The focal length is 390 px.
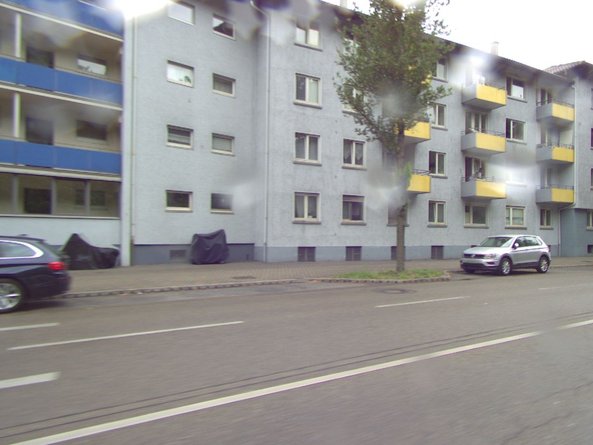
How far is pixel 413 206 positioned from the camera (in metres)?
21.4

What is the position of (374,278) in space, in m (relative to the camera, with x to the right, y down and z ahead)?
(2.54, 1.77, 12.62)

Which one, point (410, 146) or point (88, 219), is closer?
point (88, 219)

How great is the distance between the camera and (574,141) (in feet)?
84.2

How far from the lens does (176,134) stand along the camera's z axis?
17.3 meters

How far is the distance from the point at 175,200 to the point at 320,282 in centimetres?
1007

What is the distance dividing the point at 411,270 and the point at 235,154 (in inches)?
386

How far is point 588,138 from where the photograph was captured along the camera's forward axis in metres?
27.4

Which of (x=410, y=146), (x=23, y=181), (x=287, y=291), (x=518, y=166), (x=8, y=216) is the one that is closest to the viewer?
(x=287, y=291)

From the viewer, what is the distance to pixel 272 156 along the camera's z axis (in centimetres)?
1804

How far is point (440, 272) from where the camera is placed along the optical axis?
13864 mm

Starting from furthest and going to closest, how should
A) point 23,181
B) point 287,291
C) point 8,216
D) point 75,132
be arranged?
point 75,132
point 23,181
point 8,216
point 287,291

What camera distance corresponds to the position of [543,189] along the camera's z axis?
81.9ft

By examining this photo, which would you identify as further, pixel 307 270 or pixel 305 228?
pixel 305 228

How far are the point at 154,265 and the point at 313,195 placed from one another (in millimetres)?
7969

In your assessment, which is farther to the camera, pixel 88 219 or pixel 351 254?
pixel 351 254

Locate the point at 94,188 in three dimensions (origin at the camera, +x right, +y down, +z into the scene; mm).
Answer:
(-8363, -1354, 16743)

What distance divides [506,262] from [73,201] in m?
17.5

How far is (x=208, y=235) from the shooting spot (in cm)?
1699

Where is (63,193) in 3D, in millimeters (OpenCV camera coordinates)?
(-9050, -1080, 15800)

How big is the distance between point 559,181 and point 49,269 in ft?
98.2

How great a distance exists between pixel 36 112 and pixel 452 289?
1589 cm

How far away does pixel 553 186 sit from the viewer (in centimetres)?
2501
